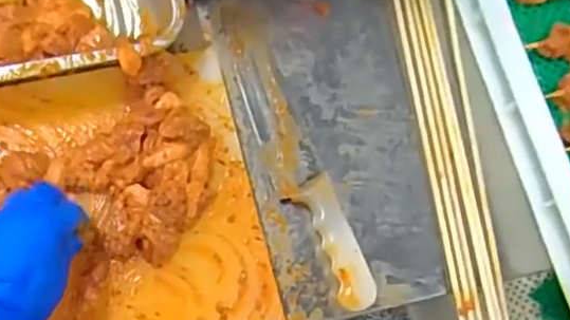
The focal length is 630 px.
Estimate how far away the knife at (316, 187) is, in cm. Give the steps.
Opposite edges: (217, 12), (363, 311)
True span across the line of sight ≈ 29.8 cm
Span in pixels = sqrt((363 - 217)^2 + (311 - 12)^2) = 333 px
Depth = focal length * true span / span in pixels = 630 * 29.8 / 333 = 56.4 cm
